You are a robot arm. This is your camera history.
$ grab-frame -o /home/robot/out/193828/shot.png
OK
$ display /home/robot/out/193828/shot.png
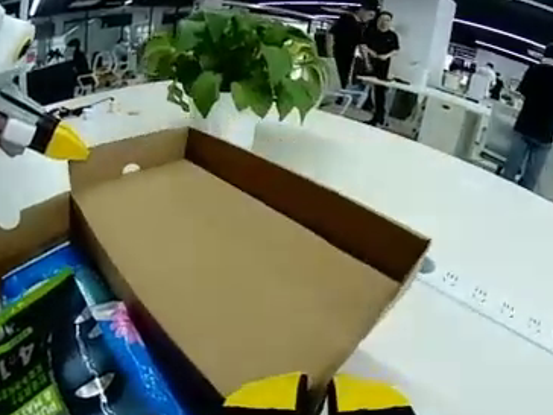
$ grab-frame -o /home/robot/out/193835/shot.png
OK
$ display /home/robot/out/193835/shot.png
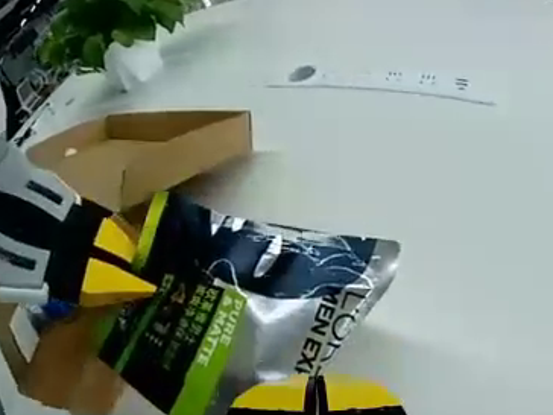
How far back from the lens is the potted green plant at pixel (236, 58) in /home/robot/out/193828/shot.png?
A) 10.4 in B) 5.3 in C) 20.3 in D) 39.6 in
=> C)
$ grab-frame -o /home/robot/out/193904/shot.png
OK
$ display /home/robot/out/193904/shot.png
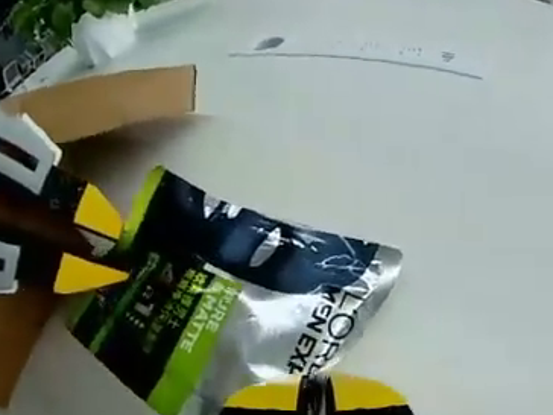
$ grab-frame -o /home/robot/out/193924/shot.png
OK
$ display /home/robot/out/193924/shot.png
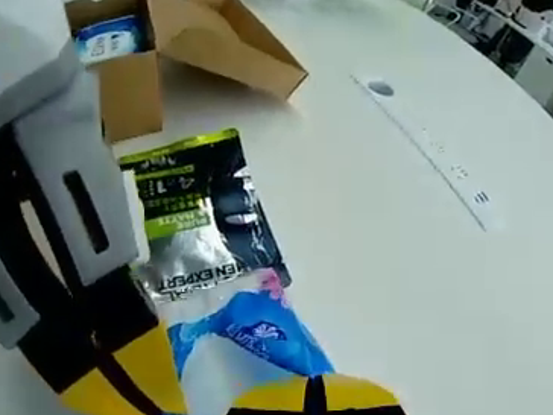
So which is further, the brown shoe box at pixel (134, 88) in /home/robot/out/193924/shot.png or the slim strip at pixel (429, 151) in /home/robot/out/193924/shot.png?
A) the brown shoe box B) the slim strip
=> B)
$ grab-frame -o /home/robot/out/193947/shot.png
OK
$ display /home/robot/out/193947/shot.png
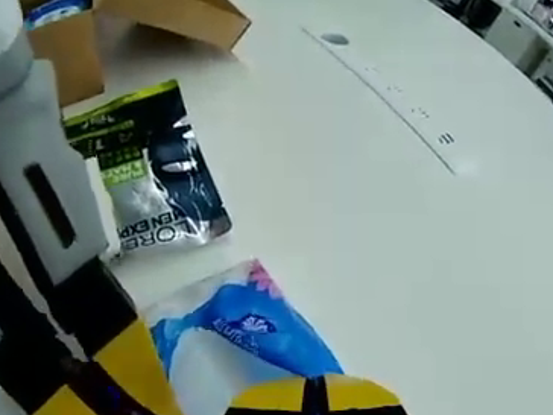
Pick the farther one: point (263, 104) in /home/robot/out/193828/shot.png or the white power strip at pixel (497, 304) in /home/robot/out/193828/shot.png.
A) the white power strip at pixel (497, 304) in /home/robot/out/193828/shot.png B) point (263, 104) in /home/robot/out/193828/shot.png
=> B)
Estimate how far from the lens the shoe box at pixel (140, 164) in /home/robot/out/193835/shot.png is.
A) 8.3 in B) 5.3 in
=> A)
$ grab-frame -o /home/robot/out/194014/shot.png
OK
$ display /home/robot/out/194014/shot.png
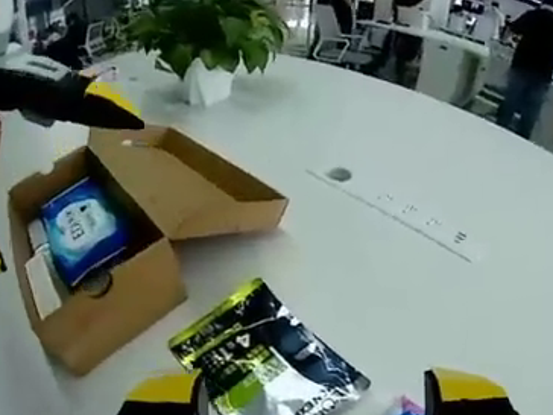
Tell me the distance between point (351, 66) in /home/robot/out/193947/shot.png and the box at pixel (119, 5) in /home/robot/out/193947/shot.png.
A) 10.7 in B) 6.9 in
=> A)
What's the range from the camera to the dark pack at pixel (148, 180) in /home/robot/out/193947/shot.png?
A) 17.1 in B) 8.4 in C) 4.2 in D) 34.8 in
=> B)
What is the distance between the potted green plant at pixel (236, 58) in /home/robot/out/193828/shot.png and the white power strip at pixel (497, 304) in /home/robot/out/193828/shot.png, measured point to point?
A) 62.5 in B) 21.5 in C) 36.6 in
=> B)
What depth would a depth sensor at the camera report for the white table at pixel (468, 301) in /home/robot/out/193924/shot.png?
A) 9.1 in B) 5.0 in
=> A)
